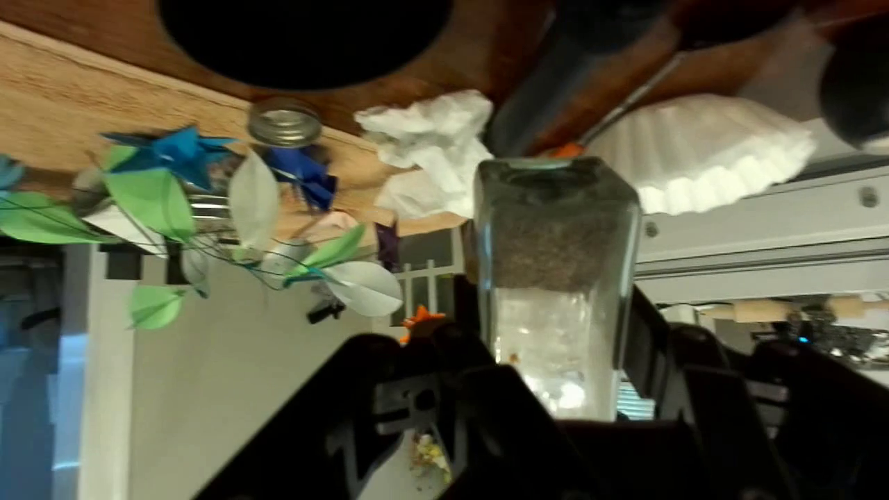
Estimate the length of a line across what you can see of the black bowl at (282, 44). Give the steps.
True size ≈ 8.8 cm
Edges: (179, 45), (428, 45)
Size in pixels = 428 - 179 = 249 px
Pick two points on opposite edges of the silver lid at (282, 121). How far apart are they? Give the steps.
True size ≈ 4.3 cm
Edges: (248, 120), (321, 124)
Size in pixels = √((321 - 248)² + (124 - 120)²) = 73 px
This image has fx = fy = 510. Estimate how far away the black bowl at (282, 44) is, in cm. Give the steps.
Distance = focal length × true size / size in pixels = 510 × 8.8 / 249 = 18.0 cm
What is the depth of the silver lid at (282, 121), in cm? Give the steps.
Distance = focal length × true size / size in pixels = 510 × 4.3 / 73 = 30.0 cm
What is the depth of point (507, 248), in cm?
13.9
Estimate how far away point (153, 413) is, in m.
1.422
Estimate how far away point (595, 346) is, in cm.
14.5
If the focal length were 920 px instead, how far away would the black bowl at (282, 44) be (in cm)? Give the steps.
Distance = focal length × true size / size in pixels = 920 × 8.8 / 249 = 32.5 cm
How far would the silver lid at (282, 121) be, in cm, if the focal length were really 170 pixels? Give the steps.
Distance = focal length × true size / size in pixels = 170 × 4.3 / 73 = 10.0 cm
